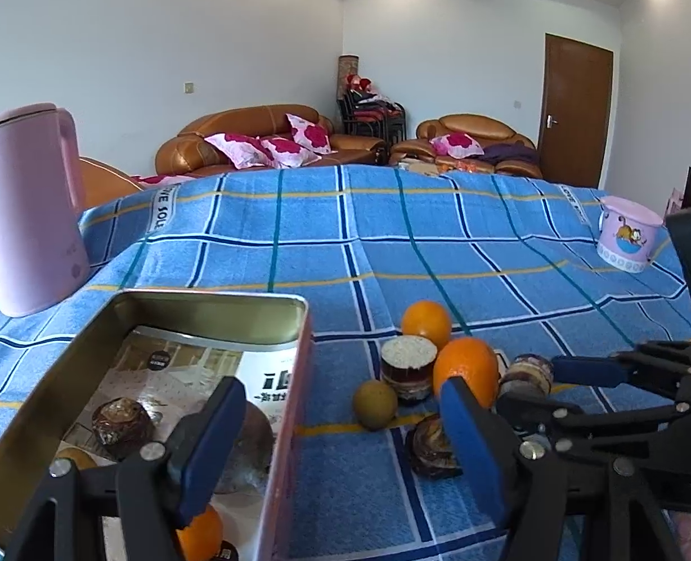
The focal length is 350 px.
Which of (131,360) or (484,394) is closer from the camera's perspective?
(484,394)

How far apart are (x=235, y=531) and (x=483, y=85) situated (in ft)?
14.626

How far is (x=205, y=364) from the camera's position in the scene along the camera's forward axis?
21.7cm

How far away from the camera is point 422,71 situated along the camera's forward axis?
3.634m

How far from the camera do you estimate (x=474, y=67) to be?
336.4 cm

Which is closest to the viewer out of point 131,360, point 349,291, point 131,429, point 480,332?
point 131,429

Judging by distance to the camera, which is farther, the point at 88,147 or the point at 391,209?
the point at 88,147

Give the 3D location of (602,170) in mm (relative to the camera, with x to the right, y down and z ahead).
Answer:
(3187, -1400, 3230)

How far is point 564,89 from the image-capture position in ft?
9.934

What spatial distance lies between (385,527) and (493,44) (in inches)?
179.80

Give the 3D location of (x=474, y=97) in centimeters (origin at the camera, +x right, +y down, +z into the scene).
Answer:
(154.9, -221.6, 353.0)

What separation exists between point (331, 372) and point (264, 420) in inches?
3.16

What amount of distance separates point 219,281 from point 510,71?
4.361 meters

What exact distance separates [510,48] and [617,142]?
169.1 cm

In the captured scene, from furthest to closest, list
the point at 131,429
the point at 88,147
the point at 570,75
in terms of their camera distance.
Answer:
the point at 570,75 → the point at 88,147 → the point at 131,429

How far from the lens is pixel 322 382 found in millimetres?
211

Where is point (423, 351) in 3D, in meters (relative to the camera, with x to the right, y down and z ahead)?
(0.045, 0.041, 0.193)

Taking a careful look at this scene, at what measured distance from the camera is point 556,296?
11.71 inches

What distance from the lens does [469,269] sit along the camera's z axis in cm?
34.4

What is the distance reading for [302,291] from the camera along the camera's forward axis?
0.302 m

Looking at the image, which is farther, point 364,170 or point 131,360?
point 364,170

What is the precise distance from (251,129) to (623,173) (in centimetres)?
398.5

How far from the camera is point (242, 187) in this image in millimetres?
416
